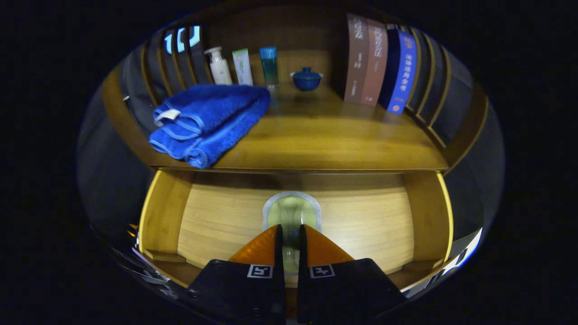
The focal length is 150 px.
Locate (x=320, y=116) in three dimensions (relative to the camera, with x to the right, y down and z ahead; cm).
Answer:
(4.7, -9.9, 22.9)

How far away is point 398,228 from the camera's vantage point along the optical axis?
8.03 inches

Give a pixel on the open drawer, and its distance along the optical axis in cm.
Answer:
[216, 216], 24.1 cm

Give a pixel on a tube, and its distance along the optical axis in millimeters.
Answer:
[243, 67], 251 millimeters

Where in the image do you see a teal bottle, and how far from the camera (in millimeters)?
[269,67], 261 millimeters

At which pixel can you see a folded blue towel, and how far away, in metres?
(210, 122), 0.153 metres

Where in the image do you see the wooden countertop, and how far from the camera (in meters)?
(325, 140), 0.192 meters

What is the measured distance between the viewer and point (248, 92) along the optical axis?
191mm

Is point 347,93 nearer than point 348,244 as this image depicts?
No

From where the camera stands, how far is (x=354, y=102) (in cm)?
26.0

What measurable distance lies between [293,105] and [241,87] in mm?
105

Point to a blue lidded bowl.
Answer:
[306, 78]

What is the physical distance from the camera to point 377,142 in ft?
0.61

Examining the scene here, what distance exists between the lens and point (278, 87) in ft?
1.06

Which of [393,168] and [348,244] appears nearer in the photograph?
[393,168]

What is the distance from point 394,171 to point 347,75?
0.691ft

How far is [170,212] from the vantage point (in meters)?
0.21

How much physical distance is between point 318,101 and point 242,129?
0.17 metres

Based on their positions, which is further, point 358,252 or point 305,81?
point 305,81

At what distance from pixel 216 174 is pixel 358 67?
381 mm

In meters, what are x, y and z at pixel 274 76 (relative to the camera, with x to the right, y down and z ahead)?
(-0.043, -0.253, 0.289)

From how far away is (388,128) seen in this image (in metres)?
0.21

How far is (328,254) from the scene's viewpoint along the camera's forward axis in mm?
82
